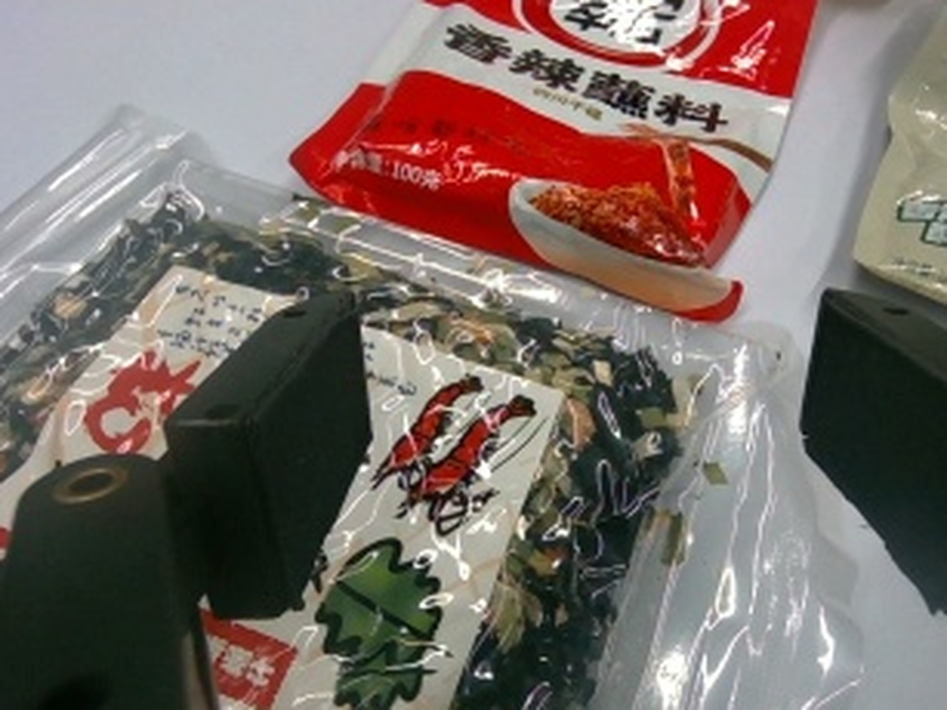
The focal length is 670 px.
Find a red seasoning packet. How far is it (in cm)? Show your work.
Position in the image: (556, 128)
Opposite edges: (378, 59), (769, 162)
Size in pixels = sqrt((769 - 378)^2 + (162 - 59)^2) = 404 px
Physical size: about 15.2 cm
Depth = focal length * physical size / size in pixels = 670 * 15.2 / 404 = 25.2 cm
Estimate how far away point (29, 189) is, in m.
0.217
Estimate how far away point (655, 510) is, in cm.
16.8
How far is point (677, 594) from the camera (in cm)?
15.7
